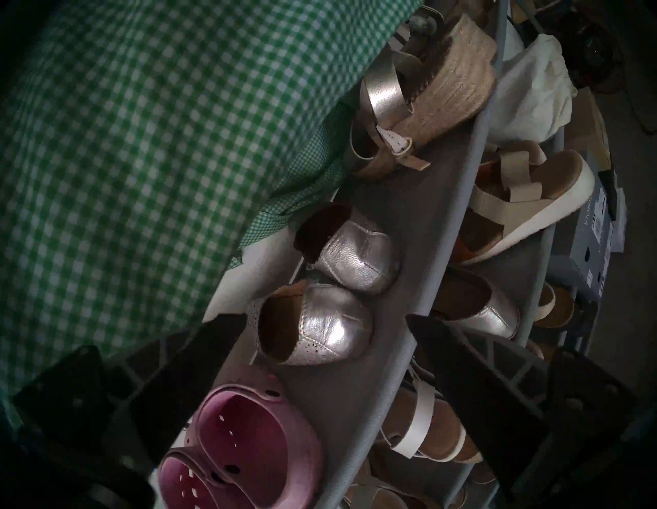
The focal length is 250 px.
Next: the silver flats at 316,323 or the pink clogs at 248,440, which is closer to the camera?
The silver flats
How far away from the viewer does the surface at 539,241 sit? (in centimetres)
Roughly 27.3 cm
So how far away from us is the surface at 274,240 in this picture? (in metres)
Roughly 0.416 m
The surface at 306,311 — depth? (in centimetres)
Roughly 19.8 cm
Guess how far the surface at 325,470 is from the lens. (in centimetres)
Roughly 17.1 cm
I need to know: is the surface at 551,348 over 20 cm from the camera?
Yes
